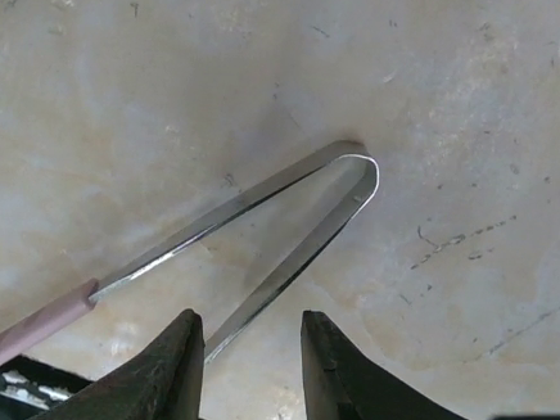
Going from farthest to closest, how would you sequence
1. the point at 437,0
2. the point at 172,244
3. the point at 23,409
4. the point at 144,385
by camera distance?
1. the point at 23,409
2. the point at 172,244
3. the point at 437,0
4. the point at 144,385

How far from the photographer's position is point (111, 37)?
0.467ft

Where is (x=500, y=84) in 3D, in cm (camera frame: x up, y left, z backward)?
(3.2, -5.6, -14.3)

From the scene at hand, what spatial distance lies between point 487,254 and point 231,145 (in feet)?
0.26

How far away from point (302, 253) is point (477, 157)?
0.06 metres

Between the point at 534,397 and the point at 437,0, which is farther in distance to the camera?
the point at 534,397

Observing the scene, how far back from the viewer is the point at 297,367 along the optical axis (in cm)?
17.9

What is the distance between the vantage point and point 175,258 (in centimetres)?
16.6

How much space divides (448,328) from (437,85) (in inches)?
2.93

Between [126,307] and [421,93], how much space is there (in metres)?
0.11

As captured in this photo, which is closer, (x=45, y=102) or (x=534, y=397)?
(x=45, y=102)

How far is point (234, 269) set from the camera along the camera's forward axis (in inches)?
6.54

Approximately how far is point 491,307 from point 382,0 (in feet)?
0.31

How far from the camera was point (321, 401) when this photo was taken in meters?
0.10

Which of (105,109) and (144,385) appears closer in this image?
(144,385)

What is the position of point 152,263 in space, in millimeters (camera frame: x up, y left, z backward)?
(-16, 39, -167)

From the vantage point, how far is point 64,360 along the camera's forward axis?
181 mm

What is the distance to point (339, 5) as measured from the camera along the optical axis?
138mm

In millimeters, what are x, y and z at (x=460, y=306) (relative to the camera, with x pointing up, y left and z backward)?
(-29, -55, -168)

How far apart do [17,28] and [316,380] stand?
11.4 cm

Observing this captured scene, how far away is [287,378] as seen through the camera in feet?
0.59

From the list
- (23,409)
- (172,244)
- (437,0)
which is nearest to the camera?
(437,0)

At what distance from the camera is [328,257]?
16.3cm
